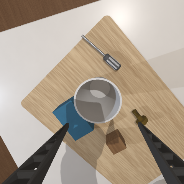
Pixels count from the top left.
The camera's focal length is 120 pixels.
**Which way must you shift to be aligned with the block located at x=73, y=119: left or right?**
left

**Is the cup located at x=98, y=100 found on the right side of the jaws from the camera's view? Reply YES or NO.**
NO

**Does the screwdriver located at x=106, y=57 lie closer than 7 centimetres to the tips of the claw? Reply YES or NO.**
NO

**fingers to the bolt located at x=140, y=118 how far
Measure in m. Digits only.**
0.184

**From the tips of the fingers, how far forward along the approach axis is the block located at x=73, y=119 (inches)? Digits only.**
4.7

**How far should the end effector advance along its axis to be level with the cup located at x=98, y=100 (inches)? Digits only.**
5.7

